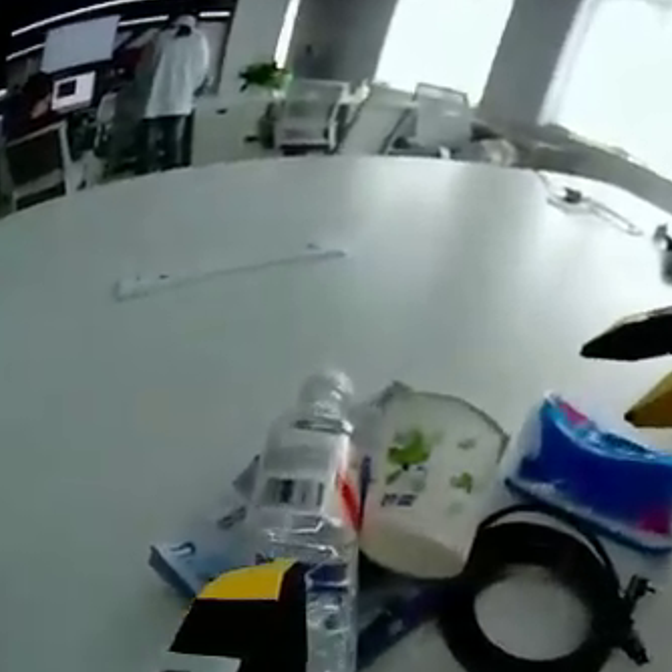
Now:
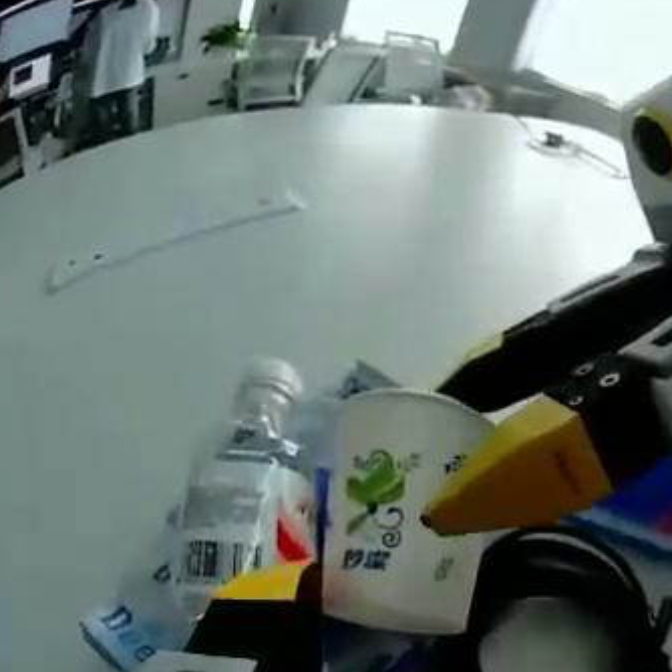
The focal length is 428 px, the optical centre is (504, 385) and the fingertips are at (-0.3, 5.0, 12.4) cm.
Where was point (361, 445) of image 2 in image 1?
[401, 426]
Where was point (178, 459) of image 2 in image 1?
[242, 441]
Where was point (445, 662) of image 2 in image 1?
[447, 608]
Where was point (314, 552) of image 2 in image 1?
[359, 499]
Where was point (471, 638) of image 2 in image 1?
[469, 591]
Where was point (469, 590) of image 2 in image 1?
[466, 552]
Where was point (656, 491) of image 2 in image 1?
[631, 492]
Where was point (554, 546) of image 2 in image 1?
[539, 528]
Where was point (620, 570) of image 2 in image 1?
[596, 552]
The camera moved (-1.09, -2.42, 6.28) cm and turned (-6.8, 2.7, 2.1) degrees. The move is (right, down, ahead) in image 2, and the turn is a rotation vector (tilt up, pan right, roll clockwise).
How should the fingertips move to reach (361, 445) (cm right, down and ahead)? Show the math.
Same point in image 1: (401, 426)
Lens distortion: small
With the camera's turn undone = (401, 426) rotated by (6.8, -2.7, -2.1) degrees = (381, 379)
Parallax in y = 379 − 445 = -66 px
Pixels from centre = 379 − 385 = -6 px
Depth = (focal length × move down − pixels from centre × move ahead) ÷ parallax = (428 × (-2.42) − (-6) × 6.28) ÷ (-66) = (-1035.76 − (-37.68)) ÷ (-66) = -998.08 ÷ (-66) = 15.1 cm
Right of the camera ≈ -5.4 cm
Down from the camera ≈ 2.2 cm
From the fingertips = (right, down, depth) − fingertips = (-5.4, 2.2, 15.1) − (-0.3, 5.0, 12.4) = (-5.1, -2.8, 2.7) cm
Between the fingers? no
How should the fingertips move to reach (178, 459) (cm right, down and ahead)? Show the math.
Same point in image 1: (242, 441)
Lens distortion: too large to triangulate
Estimated depth ≈ 17.8 cm
Right of the camera ≈ -17.6 cm
Down from the camera ≈ 4.0 cm
From the fingertips = (right, down, depth) − fingertips = (-17.6, 4.0, 17.8) − (-0.3, 5.0, 12.4) = (-17.3, -1.0, 5.4) cm
Between the fingers? no
